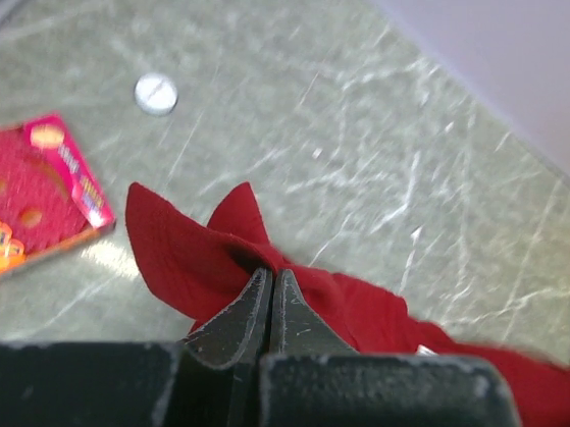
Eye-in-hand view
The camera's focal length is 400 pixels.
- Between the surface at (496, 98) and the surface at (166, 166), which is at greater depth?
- The surface at (496, 98) is farther.
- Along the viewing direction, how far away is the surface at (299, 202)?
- 468 mm.
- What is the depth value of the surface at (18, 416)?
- The surface at (18, 416) sits about 30 mm away.
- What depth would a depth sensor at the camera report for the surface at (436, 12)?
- I'd estimate 578 mm.
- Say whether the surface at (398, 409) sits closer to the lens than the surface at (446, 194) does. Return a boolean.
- True
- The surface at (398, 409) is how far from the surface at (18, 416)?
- Straight line: 29 mm.
